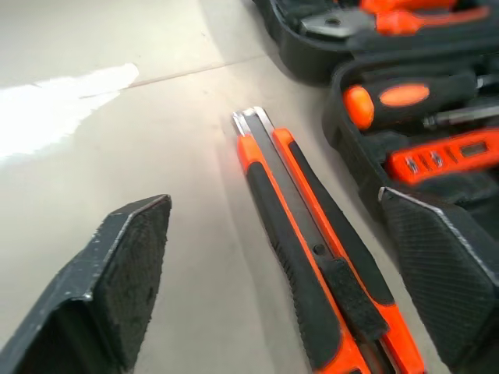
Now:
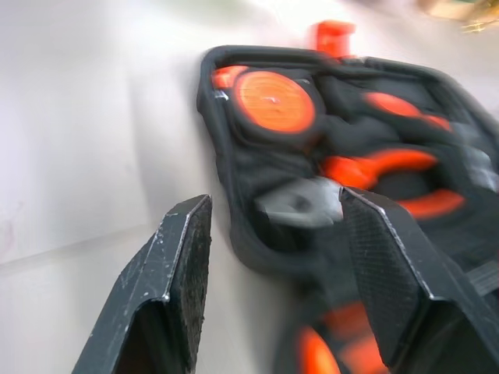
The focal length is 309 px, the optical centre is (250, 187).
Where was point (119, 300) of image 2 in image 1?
on the gripper
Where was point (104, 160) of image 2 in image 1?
[186, 33]
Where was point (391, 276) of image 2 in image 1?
on the gripper
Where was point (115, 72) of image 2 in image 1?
out of view
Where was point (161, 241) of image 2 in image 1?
on the gripper
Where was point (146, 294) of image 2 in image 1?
on the gripper
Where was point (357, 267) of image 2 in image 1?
on the gripper
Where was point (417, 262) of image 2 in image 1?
on the gripper
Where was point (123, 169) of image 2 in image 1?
[200, 36]
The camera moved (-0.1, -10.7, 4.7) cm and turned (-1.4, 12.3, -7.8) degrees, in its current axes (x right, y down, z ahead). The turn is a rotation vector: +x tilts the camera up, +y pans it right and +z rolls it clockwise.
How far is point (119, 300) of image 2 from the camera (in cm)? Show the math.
Match in image 1: it moves with the camera, so can't triangulate
Estimated depth ≈ 5.9 cm
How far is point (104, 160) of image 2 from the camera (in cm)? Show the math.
Match in image 1: (186, 33)
Lens distortion: small
Corrected for the turn = (186, 33) rotated by (1.4, -12.3, 7.8) degrees = (136, 1)
Parallax in y = 1 - 160 = -159 px
Pixels from centre = 1 - 187 = -186 px
Depth = (focal length * move down - pixels from centre * move ahead) / parallax = (309 * (-10.7) - (-186) * 4.7) / (-159) = (-3306.3 - (-874.2)) / (-159) = -2432.1 / (-159) = 15.3 cm
